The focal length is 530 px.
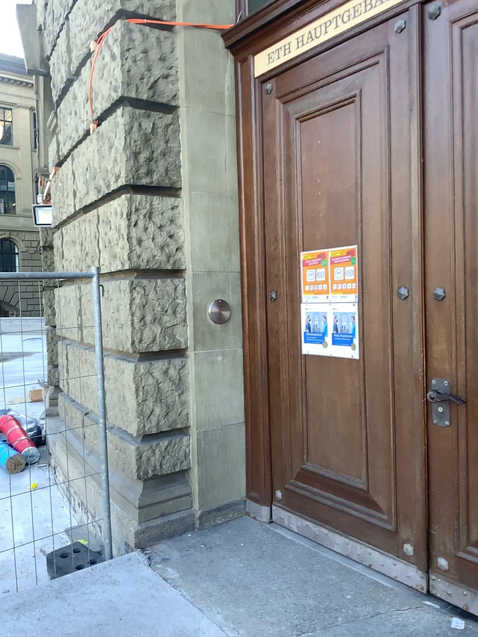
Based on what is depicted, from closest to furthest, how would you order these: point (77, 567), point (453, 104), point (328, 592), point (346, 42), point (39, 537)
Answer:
point (453, 104) < point (328, 592) < point (346, 42) < point (77, 567) < point (39, 537)

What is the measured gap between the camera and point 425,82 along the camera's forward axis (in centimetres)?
240

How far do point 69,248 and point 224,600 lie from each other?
2.89 meters

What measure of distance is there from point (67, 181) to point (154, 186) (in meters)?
1.60

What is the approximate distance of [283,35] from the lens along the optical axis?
10.2 ft

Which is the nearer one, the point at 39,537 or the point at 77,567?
the point at 77,567

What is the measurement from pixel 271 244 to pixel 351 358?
0.92 m

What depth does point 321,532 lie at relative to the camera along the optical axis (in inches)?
121

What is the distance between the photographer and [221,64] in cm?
339

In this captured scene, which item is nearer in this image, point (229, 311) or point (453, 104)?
point (453, 104)

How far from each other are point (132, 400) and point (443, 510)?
1.81m

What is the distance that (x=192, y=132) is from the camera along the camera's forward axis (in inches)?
132

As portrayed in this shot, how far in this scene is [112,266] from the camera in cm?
347

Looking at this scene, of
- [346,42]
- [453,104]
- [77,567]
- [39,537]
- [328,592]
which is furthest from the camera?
[39,537]

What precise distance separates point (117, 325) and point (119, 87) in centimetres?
144

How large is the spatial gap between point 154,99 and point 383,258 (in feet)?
5.54

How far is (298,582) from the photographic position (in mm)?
2688

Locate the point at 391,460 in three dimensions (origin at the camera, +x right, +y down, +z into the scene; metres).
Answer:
(0.78, 0.76, 2.68)

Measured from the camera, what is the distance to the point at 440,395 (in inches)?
96.0

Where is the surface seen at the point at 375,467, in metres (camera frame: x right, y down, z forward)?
(0.72, 0.81, 2.75)

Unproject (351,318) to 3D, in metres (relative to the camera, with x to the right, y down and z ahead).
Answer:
(0.61, 0.04, 2.84)

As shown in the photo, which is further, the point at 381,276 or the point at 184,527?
the point at 184,527

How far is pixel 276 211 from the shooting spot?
10.7 feet
